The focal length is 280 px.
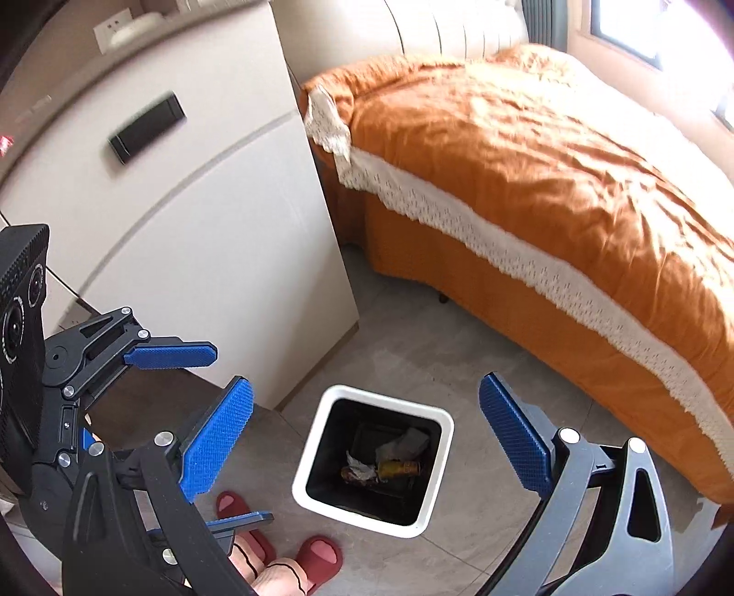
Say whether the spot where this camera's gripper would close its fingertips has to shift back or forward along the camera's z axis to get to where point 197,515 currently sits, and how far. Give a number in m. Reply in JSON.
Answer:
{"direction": "back", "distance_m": 0.087}

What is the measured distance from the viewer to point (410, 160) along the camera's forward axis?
1.398 ft

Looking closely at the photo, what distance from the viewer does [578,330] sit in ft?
1.33

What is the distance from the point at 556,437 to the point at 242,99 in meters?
0.35

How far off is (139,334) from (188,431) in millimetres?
101

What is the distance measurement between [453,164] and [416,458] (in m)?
0.61

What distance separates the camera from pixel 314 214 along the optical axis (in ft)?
1.33

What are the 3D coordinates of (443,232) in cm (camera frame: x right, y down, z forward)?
(14.0, -12.4, 48.3)

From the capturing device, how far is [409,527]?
30.3 centimetres

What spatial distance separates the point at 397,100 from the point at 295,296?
44.7cm

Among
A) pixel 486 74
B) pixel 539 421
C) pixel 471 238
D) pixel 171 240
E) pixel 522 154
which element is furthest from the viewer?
pixel 486 74

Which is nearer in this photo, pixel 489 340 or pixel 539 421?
pixel 539 421

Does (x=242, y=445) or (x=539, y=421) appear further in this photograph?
(x=242, y=445)

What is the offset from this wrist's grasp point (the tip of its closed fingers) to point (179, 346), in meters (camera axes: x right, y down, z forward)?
(-0.112, -0.009, 0.010)

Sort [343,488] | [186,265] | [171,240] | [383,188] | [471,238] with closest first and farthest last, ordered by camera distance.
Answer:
[171,240] → [186,265] → [471,238] → [383,188] → [343,488]

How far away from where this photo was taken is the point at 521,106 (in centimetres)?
44.7

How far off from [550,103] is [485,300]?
0.56 m

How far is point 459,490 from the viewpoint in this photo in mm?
544

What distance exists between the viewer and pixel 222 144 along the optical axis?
0.23 m

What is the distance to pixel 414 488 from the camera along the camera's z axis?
522 millimetres

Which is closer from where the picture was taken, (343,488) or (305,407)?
(343,488)

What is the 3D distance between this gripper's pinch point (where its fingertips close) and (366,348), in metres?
0.66

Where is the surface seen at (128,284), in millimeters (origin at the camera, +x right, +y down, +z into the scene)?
(-256, -18, 224)

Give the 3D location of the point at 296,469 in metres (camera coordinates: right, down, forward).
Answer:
(-0.179, 0.434, 0.619)

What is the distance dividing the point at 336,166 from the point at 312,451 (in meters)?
0.50

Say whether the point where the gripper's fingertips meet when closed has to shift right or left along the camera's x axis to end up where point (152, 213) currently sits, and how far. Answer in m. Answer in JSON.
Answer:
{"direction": "left", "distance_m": 0.216}

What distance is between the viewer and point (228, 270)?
1.099 feet
